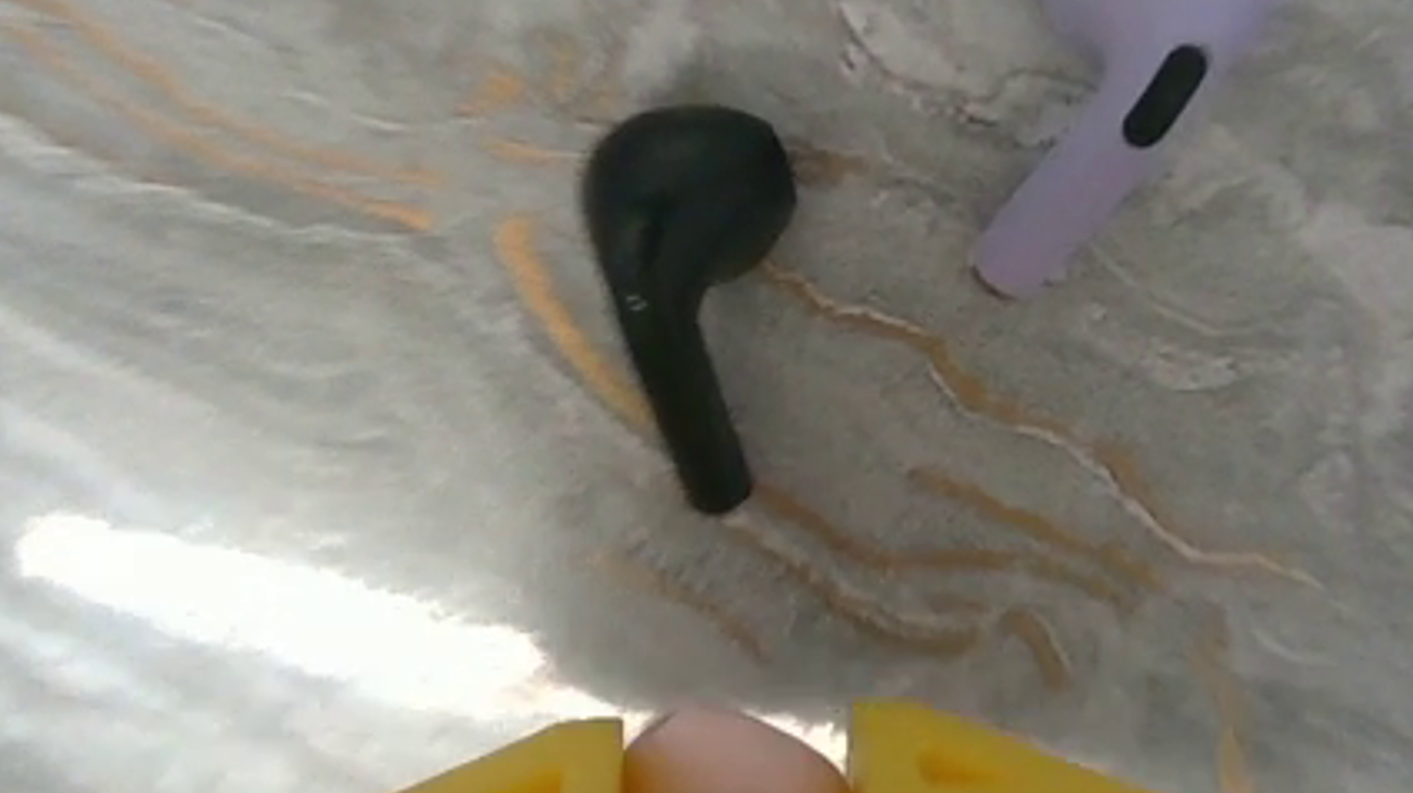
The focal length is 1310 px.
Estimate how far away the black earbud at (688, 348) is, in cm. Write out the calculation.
Real size ≈ 3.1 cm
Edges: (688, 104), (688, 498)
Size in the image = 498 - 104 = 394 px
Depth = focal length · real size / size in the image = 1310 · 3.1 / 394 = 10.3 cm
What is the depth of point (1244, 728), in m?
0.109
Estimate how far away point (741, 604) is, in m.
0.112
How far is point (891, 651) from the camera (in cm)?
11.1
